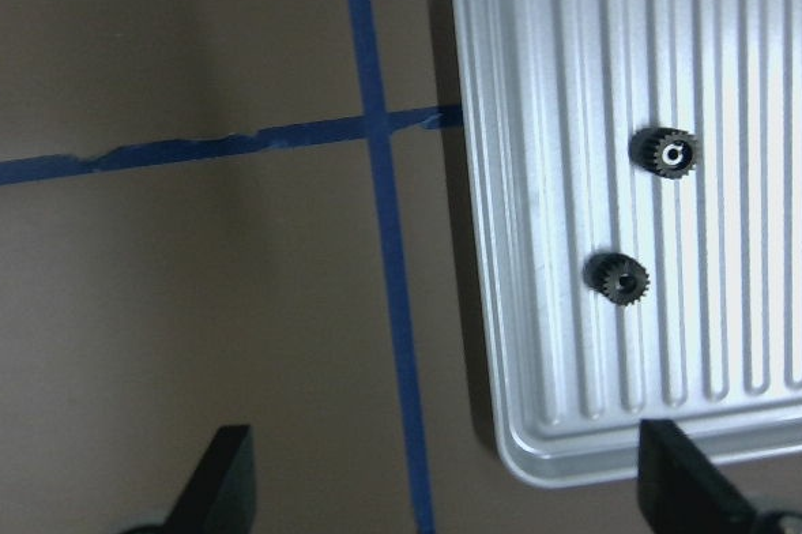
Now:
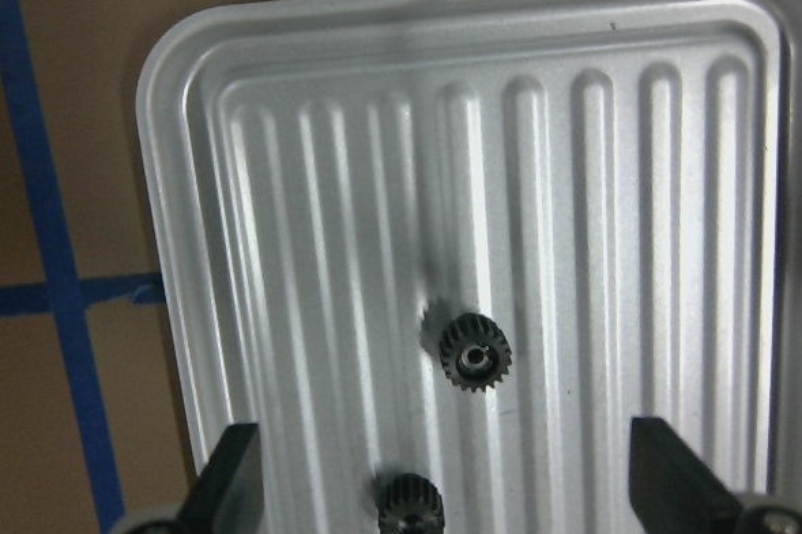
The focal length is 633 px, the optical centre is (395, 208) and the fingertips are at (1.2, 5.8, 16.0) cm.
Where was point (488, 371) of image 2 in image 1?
[683, 163]
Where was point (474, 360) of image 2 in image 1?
[672, 157]
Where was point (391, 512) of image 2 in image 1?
[612, 273]
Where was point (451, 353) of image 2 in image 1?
[654, 154]
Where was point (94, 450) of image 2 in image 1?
[389, 243]
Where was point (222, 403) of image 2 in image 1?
[502, 195]
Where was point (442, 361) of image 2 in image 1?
[646, 162]
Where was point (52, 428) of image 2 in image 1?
[360, 226]
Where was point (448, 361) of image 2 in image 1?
[653, 160]
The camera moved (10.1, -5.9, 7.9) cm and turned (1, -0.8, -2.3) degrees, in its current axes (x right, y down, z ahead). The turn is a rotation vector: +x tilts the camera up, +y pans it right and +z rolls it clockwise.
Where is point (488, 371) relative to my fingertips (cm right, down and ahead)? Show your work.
In image 1: (683, 163)
Lens distortion: small
Without the rotation = (683, 163) rotated by (-1, 0.8, 2.3) degrees = (695, 186)
Shift in x = 695 - 488 = 207 px
Pixels from centre = 695 - 395 = 300 px
Depth = (focal length × move right - pixels from centre × move ahead) / shift = (633 × 10.1 - 300 × 7.9) / 207 = (6393.3 - 2370) / 207 = 4023.3 / 207 = 19.4 cm
Right of the camera = (x - centre x) × depth / focal length = (488 - 395) × 19.4 / 633 = 2.9 cm
Down from the camera = (y - centre y) × depth / focal length = (371 - 208) × 19.4 / 633 = 5.0 cm
Offset = (right, down, depth) - fingertips = (2.9, 5.0, 19.4) - (1.2, 5.8, 16.0) = (1.7, -0.8, 3.4) cm
Is that point where the fingertips would close? no
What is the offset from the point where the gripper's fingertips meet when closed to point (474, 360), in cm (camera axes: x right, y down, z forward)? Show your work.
In image 1: (672, 157)
Lens distortion: small
Without the rotation = (672, 157) rotated by (-1, 0.8, 2.3) degrees = (684, 179)
Shift in x = 684 - 474 = 210 px
Pixels from centre = 684 - 395 = 289 px
Depth = (focal length × move right - pixels from centre × move ahead) / shift = (633 × 10.1 - 289 × 7.9) / 210 = (6393.3 - 2283.1) / 210 = 4110.2 / 210 = 19.6 cm
Right of the camera = (x - centre x) × depth / focal length = (474 - 395) × 19.6 / 633 = 2.4 cm
Down from the camera = (y - centre y) × depth / focal length = (360 - 208) × 19.6 / 633 = 4.7 cm
Offset = (right, down, depth) - fingertips = (2.4, 4.7, 19.6) - (1.2, 5.8, 16.0) = (1.2, -1.1, 3.6) cm
Is that point where the fingertips would close? no
